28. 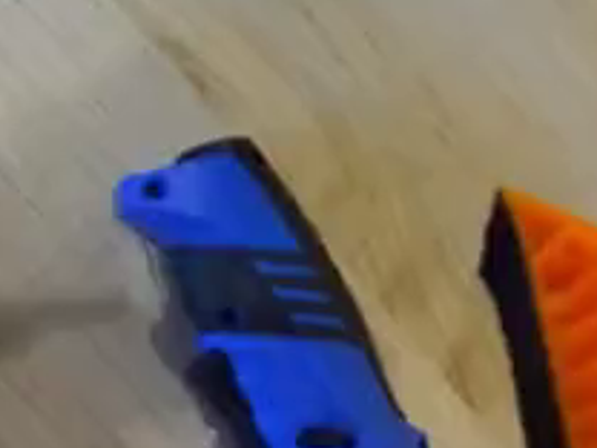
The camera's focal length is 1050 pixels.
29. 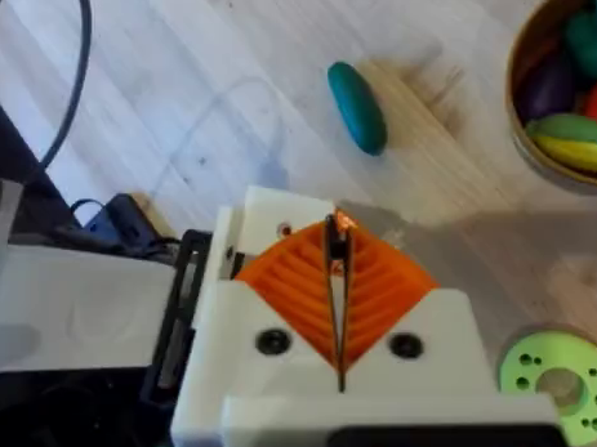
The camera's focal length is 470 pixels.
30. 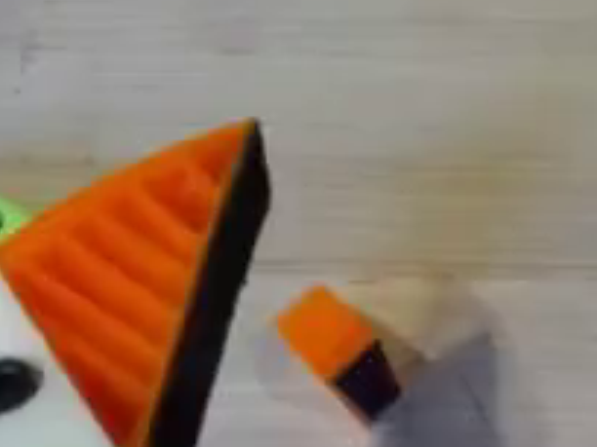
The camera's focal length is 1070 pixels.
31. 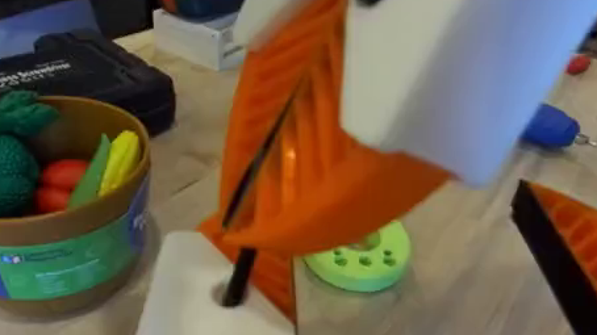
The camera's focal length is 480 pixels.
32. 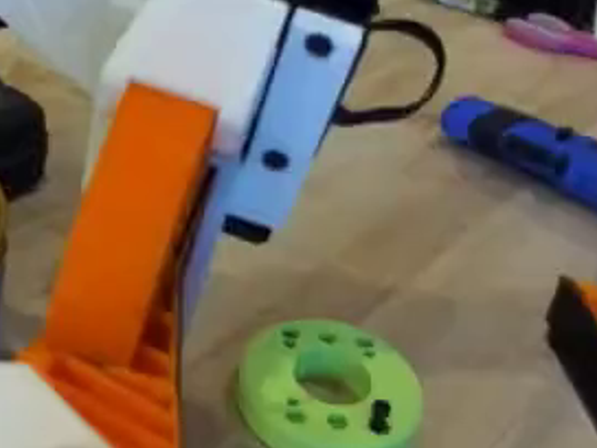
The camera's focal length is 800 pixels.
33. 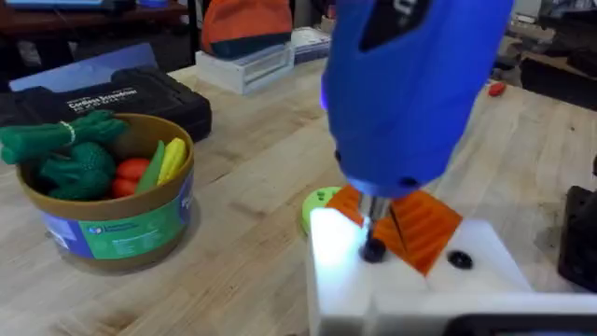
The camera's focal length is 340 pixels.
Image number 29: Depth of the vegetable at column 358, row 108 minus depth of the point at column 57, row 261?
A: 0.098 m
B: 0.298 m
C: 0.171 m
C
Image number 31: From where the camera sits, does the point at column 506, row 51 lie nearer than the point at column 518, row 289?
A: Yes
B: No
A
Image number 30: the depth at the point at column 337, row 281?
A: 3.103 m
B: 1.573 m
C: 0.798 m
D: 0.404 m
D
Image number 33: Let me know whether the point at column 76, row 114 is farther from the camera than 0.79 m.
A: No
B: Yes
A
